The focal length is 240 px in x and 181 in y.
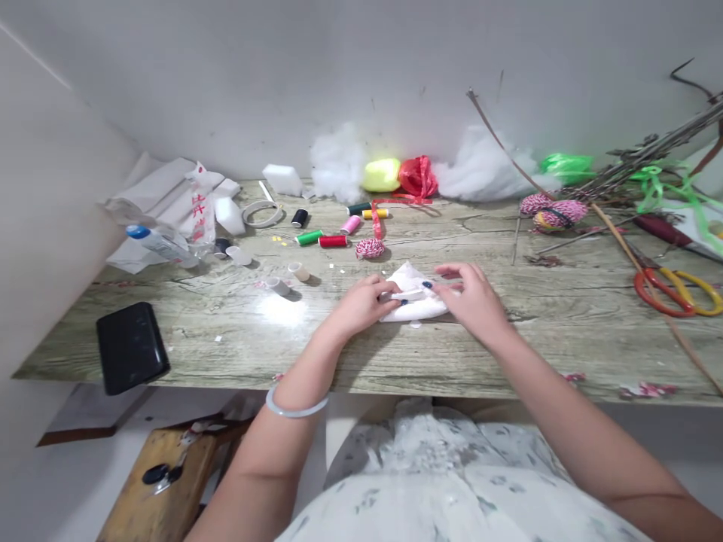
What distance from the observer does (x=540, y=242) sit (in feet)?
1.451

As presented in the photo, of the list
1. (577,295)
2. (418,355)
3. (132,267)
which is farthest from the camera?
(132,267)

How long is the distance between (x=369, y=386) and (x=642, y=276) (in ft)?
1.590

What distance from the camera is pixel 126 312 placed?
379 mm

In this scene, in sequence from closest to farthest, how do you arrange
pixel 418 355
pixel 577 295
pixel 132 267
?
pixel 418 355 < pixel 577 295 < pixel 132 267

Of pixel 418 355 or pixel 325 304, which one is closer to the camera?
pixel 418 355

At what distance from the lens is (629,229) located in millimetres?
444

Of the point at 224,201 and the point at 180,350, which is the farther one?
the point at 224,201

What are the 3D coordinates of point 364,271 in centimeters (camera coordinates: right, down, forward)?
(0.6, 0.1, 42.2)

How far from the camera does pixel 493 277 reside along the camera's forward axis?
405 millimetres

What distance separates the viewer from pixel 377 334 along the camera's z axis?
356mm

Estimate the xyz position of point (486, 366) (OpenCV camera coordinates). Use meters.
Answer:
(0.168, 0.170, 0.321)

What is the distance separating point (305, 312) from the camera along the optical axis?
1.258 ft

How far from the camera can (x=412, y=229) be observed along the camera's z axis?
1.558 feet

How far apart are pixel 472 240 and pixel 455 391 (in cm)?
33.3

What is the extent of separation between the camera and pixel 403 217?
19.55 inches

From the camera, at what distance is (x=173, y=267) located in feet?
1.472

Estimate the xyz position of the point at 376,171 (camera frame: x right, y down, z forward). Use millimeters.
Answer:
(32, -281, 499)

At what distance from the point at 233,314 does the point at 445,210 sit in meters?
0.487

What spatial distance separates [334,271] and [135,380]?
35.2cm

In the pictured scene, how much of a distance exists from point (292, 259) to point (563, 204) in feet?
1.612

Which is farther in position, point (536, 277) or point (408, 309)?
point (536, 277)

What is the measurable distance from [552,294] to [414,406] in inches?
14.27
